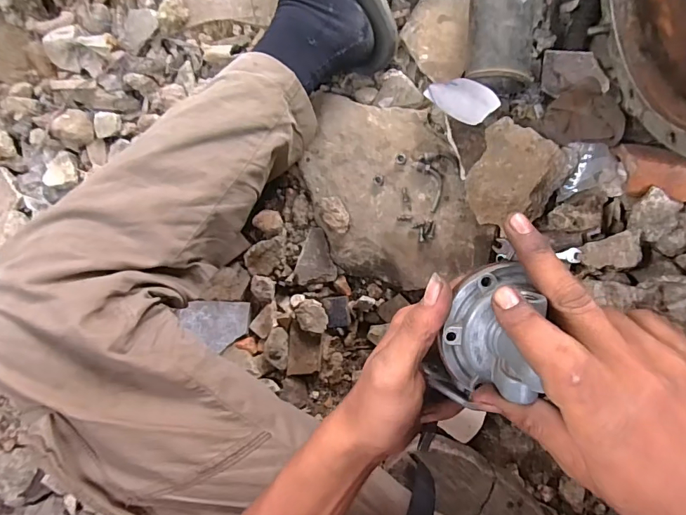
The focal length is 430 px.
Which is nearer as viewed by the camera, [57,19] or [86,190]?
[86,190]

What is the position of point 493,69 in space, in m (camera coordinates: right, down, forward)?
(0.170, -0.209, 0.469)

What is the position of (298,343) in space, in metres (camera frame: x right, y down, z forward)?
(-0.054, 0.114, 0.581)

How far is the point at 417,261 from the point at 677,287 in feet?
0.903

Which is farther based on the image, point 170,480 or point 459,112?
point 459,112

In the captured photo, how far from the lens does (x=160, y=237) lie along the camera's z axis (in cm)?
39.8

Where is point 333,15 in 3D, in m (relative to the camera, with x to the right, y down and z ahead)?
(-0.008, -0.273, 0.497)

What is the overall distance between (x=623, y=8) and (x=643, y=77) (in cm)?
7.8

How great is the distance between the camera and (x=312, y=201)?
0.577m

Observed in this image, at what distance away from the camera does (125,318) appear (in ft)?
1.146

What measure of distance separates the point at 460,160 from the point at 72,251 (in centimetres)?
40.9

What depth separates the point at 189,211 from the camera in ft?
1.333

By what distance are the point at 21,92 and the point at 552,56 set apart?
697 millimetres

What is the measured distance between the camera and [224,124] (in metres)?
0.432

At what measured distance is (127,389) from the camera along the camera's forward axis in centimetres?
35.6

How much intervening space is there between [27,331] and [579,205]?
0.529m

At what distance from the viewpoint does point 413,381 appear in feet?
0.768

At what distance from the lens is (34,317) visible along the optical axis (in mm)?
330

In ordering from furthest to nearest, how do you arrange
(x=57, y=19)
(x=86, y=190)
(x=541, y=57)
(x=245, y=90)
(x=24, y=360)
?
(x=57, y=19) > (x=541, y=57) > (x=245, y=90) > (x=86, y=190) > (x=24, y=360)

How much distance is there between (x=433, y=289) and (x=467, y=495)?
1.184ft

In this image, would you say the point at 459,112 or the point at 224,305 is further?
the point at 224,305

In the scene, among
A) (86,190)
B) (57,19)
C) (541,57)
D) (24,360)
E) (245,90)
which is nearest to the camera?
(24,360)

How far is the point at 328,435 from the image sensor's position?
10.53 inches
